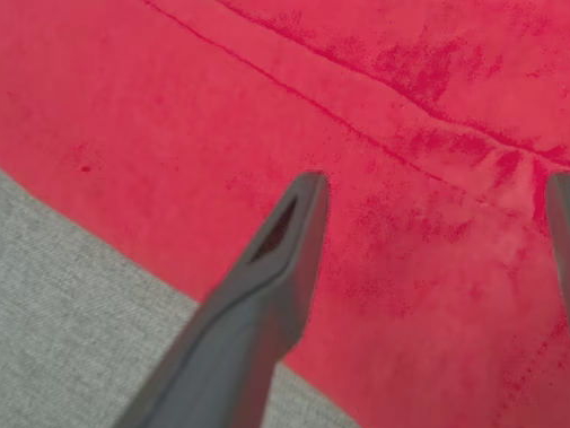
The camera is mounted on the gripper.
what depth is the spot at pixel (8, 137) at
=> roughly 183 mm
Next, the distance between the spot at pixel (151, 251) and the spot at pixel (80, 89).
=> roughly 52 mm
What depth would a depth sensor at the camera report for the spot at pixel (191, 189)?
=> roughly 162 mm
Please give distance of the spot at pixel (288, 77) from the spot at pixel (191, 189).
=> roughly 40 mm
